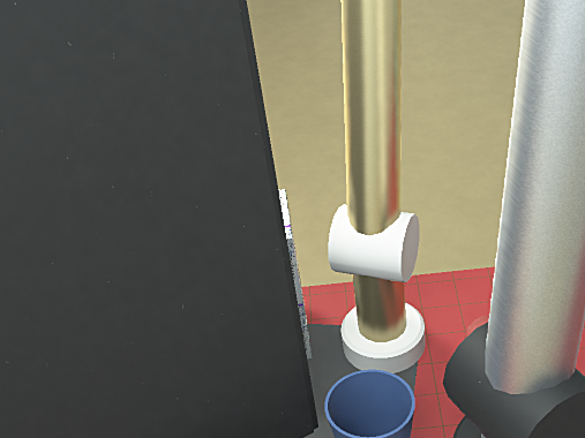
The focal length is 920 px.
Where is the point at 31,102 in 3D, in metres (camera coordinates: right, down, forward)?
(-0.185, -0.083, 0.657)

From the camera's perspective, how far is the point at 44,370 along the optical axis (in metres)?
0.785

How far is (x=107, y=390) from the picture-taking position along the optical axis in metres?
0.829

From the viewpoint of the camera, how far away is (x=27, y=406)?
796 mm

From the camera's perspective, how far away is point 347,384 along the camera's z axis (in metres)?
0.928

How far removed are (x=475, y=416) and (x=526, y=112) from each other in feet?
1.040

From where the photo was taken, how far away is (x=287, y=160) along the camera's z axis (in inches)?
114.46

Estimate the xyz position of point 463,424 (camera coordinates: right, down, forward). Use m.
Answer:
(0.175, 0.211, 0.935)

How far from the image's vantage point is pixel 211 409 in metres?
0.904

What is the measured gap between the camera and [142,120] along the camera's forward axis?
0.705m

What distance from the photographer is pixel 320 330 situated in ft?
3.667

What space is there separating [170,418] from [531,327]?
35.4 cm

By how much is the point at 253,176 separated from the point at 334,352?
0.371 m

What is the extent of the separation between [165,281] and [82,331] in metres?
0.081

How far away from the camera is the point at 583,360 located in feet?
3.369

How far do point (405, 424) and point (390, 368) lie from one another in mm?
170

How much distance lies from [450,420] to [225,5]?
529 millimetres

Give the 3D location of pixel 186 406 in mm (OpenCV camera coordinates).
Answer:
(-102, 180, 885)
